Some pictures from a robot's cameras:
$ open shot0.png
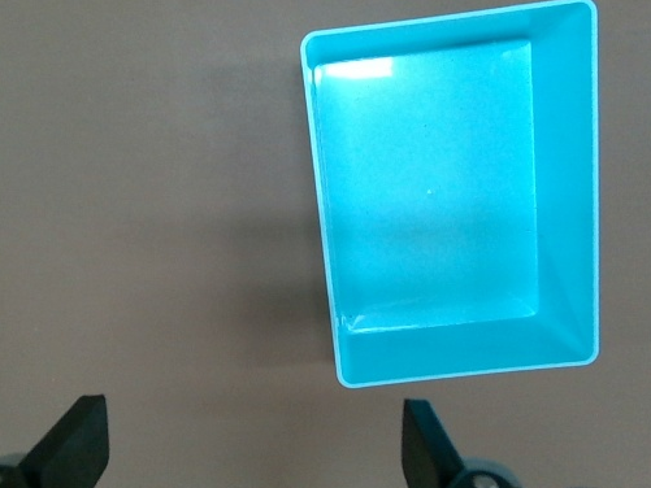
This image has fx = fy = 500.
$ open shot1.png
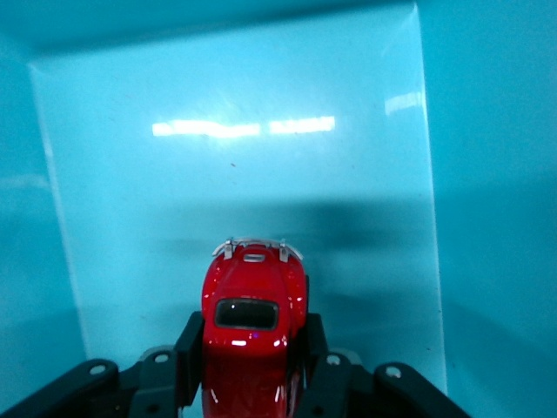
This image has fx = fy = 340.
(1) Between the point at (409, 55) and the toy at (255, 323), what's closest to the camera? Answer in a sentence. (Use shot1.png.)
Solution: Out of the point at (409, 55) and the toy at (255, 323), closest to the camera is the toy at (255, 323).
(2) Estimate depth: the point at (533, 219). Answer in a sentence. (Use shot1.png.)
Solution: From where the picture was taken, the point at (533, 219) is about 0.118 meters away.
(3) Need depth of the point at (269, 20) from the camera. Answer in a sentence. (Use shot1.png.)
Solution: By my estimate, the point at (269, 20) is 0.173 meters from the camera.
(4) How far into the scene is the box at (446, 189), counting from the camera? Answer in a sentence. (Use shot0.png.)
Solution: The box at (446, 189) lies at roughly 0.536 meters from the camera.
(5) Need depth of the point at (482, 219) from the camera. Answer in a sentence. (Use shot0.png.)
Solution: The point at (482, 219) has a depth from the camera of 0.544 meters.
